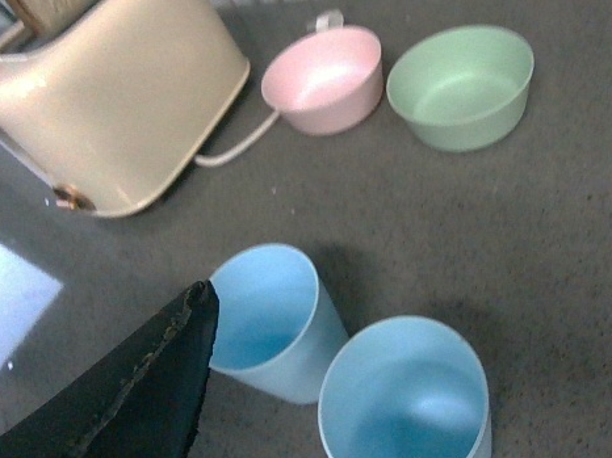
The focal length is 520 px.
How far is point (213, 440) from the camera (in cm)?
33.5
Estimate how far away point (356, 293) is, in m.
0.368
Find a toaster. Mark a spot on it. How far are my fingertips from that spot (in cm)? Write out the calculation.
Where the fingertips would meet: at (412, 291), depth ≈ 10.0 cm
Toaster: at (105, 108), depth ≈ 42.7 cm
Forward = object depth − fingertip depth = 42.7 − 10.0 = 32.7 cm
Right of the fingertips ≈ -22.6 cm
Down from the fingertips ≈ -7.7 cm
Straight-line distance = √(forward² + right² + down²) = √(32.7² + (-22.6)² + (-7.7)²) = 40.5 cm
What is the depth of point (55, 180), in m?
0.454
